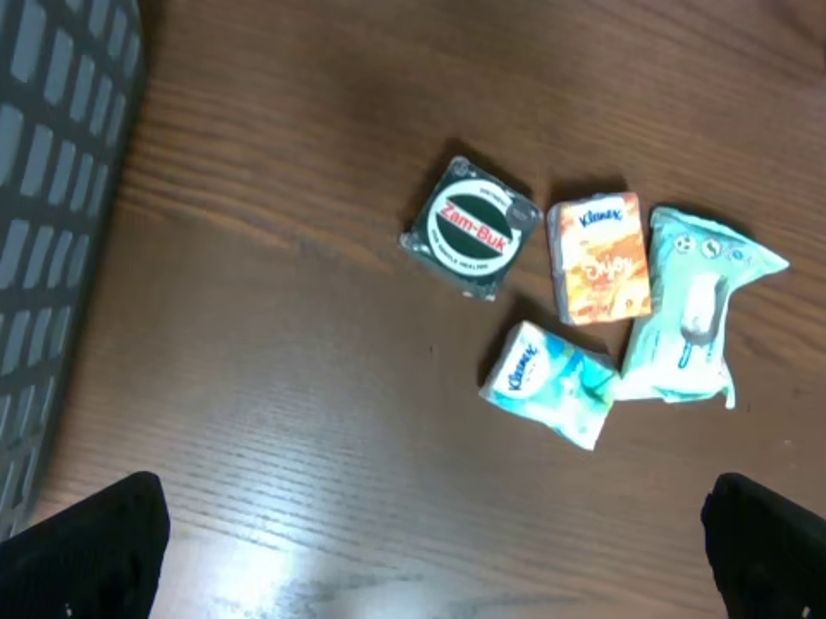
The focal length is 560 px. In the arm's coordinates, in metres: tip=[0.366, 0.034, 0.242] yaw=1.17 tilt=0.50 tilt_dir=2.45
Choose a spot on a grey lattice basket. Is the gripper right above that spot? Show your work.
Grey lattice basket: at (11, 74)
Going straight down, the gripper lands at: (366, 372)
Error right in the image ≈ -0.121 m
Error up in the image ≈ 0.109 m
Image right, in the arm's axes = (cos(yaw), sin(yaw)) = (cos(1.17), sin(1.17)) = (0.390, 0.921)
Image up, in the arm's axes = (-sin(yaw), cos(yaw)) = (-0.921, 0.390)
Move = error right · image right + error up · image up = -0.121 · (0.390, 0.921) + 0.109 · (-0.921, 0.390) = (-0.148, -0.069) m
New position = tip + move = (0.366, 0.034) + (-0.148, -0.069) = (0.218, -0.035) m
Distance to move = √((-0.148)² + (-0.069)²) = 0.163 m
Lined up (within 0.02 m)? 0.163 ≥ 0.02, so no
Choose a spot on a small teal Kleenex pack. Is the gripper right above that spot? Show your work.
Small teal Kleenex pack: at (551, 380)
Going straight down, the gripper lands at: (366, 372)
Error right in the image ≈ 0.104 m
Error up in the image ≈ -0.003 m
Image right, in the arm's axes = (cos(yaw), sin(yaw)) = (cos(1.17), sin(1.17)) = (0.390, 0.921)
Image up, in the arm's axes = (-sin(yaw), cos(yaw)) = (-0.921, 0.390)
Move = error right · image right + error up · image up = 0.104 · (0.390, 0.921) + (-0.003) · (-0.921, 0.390) = (0.043, 0.095) m
New position = tip + move = (0.366, 0.034) + (0.043, 0.095) = (0.409, 0.129) m
Distance to move = √(0.043² + 0.095²) = 0.104 m
Lined up (within 0.02 m)? 0.104 ≥ 0.02, so no
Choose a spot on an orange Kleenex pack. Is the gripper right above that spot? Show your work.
Orange Kleenex pack: at (596, 238)
Going straight down, the gripper lands at: (366, 372)
Error right in the image ≈ 0.132 m
Error up in the image ≈ 0.082 m
Image right, in the arm's axes = (cos(yaw), sin(yaw)) = (cos(1.17), sin(1.17)) = (0.390, 0.921)
Image up, in the arm's axes = (-sin(yaw), cos(yaw)) = (-0.921, 0.390)
Move = error right · image right + error up · image up = 0.132 · (0.390, 0.921) + 0.082 · (-0.921, 0.390) = (-0.024, 0.154) m
New position = tip + move = (0.366, 0.034) + (-0.024, 0.154) = (0.342, 0.188) m
Distance to move = √((-0.024)² + 0.154²) = 0.156 m
Lined up (within 0.02 m)? 0.156 ≥ 0.02, so no
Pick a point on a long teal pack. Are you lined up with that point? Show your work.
Long teal pack: at (708, 258)
Going straight down, the gripper lands at: (366, 372)
Error right in the image ≈ 0.201 m
Error up in the image ≈ 0.071 m
Image right, in the arm's axes = (cos(yaw), sin(yaw)) = (cos(1.17), sin(1.17)) = (0.390, 0.921)
Image up, in the arm's axes = (-sin(yaw), cos(yaw)) = (-0.921, 0.390)
Move = error right · image right + error up · image up = 0.201 · (0.390, 0.921) + 0.071 · (-0.921, 0.390) = (0.013, 0.213) m
New position = tip + move = (0.366, 0.034) + (0.013, 0.213) = (0.379, 0.247) m
Distance to move = √(0.013² + 0.213²) = 0.213 m
Lined up (within 0.02 m)? 0.213 ≥ 0.02, so no
